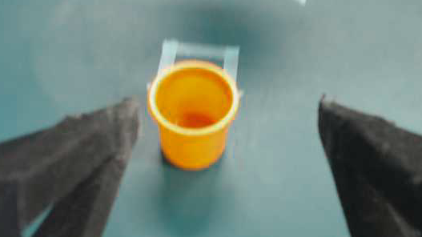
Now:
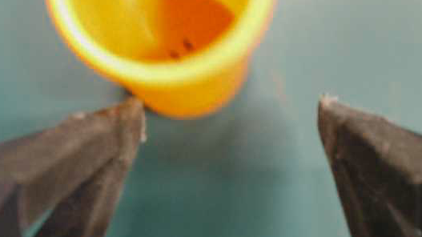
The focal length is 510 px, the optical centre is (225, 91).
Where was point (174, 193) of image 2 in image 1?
[182, 210]
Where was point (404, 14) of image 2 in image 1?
[301, 135]
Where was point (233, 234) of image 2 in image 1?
[211, 231]
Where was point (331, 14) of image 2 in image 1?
[265, 132]
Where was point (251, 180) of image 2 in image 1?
[221, 206]
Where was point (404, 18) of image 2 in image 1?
[301, 137]
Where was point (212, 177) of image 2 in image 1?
[202, 204]
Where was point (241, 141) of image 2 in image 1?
[217, 188]
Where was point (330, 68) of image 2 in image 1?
[263, 157]
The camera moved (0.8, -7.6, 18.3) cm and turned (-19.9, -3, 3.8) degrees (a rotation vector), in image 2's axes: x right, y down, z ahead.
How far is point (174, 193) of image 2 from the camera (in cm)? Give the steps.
Match in image 1: (182, 210)
Lens distortion: small
Corrected for the turn = (182, 210) rotated by (19.9, 3, -3.8) degrees = (212, 32)
Parallax in y = 32 - 193 = -161 px
Pixels from centre = 32 - 91 = -59 px
Depth = (focal length * move down - pixels from centre * move ahead) / parallax = (510 * (-7.6) - (-59) * 18.3) / (-161) = (-3876 - (-1079.7)) / (-161) = -2796.3 / (-161) = 17.4 cm
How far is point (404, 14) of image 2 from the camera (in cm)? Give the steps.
Match in image 1: (301, 135)
Lens distortion: small
Corrected for the turn = (301, 135) rotated by (19.9, 3, -3.8) degrees = (329, -52)
Parallax in x = 329 - 404 = -75 px
Pixels from centre = 329 - 225 = 104 px
Depth = (focal length * move right - pixels from centre * move ahead) / parallax = (510 * 0.8 - 104 * 18.3) / (-75) = (408 - 1903.2) / (-75) = -1495.2 / (-75) = 19.9 cm
